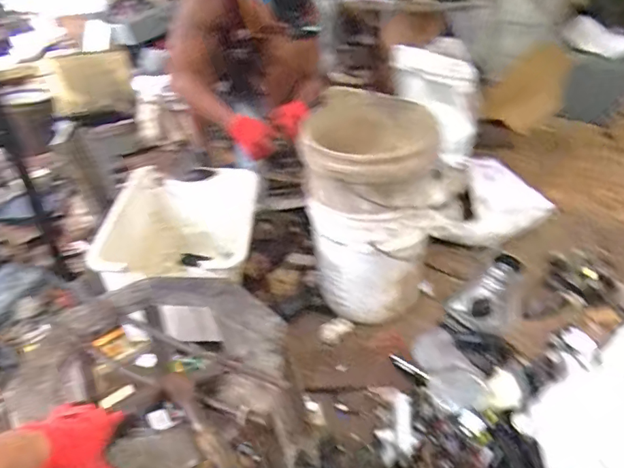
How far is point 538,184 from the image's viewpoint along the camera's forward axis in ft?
6.410

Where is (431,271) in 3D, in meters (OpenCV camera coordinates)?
(0.337, 0.105, 1.390)

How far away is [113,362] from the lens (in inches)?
45.12

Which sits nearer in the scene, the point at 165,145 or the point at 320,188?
the point at 320,188

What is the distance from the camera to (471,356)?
120.4cm

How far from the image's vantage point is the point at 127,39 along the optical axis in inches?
101.27

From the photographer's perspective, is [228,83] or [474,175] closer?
[474,175]

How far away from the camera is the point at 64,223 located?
5.273ft

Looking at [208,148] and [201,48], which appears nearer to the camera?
[201,48]

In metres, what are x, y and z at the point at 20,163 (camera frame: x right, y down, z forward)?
(-1.120, -0.271, 1.886)

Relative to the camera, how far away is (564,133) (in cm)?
203.8

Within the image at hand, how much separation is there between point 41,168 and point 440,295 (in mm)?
1512

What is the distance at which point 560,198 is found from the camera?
1.894 m

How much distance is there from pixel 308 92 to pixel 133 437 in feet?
5.038

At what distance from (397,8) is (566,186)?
1.297m

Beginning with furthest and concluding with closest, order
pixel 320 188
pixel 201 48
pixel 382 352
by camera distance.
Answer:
1. pixel 201 48
2. pixel 382 352
3. pixel 320 188

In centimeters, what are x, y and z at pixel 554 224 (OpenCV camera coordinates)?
(77.8, -2.9, 158.7)

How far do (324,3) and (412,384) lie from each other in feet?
6.781

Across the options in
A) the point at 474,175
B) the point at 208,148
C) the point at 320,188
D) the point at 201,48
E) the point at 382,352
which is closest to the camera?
the point at 320,188

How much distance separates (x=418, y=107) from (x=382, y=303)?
0.477 metres

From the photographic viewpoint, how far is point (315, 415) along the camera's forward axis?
1071mm

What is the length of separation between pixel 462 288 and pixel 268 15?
105.7cm

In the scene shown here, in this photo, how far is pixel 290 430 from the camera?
3.151ft
